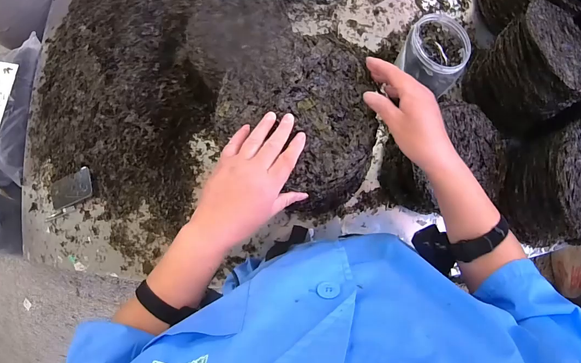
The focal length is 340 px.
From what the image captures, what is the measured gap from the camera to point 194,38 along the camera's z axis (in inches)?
22.86

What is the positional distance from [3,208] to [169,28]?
2.438ft

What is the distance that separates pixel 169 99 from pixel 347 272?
1.859 ft

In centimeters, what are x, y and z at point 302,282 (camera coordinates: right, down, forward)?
(1.2, 9.2, 29.3)

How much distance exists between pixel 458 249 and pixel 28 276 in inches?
79.58

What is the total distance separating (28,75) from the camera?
0.759 meters

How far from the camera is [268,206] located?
351 millimetres

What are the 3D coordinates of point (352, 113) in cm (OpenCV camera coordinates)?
(7.4, -7.9, 38.4)

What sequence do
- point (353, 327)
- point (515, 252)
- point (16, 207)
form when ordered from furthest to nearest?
1. point (16, 207)
2. point (515, 252)
3. point (353, 327)

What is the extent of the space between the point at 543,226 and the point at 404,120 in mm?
415

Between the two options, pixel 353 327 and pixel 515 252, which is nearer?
pixel 353 327

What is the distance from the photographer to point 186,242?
1.117 ft

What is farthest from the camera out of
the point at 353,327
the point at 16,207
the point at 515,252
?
the point at 16,207

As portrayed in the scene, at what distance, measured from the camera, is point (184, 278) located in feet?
1.080

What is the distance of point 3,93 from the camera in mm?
660

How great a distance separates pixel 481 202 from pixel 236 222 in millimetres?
262

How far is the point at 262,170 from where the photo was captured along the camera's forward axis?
0.349 meters

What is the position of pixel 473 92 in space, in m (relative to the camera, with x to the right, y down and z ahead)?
(0.402, -0.176, 0.630)

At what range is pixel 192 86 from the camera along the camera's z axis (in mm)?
718

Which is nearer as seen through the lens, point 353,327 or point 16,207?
point 353,327

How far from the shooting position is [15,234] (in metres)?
0.774

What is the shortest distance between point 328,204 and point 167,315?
288mm

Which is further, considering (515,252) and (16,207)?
(16,207)
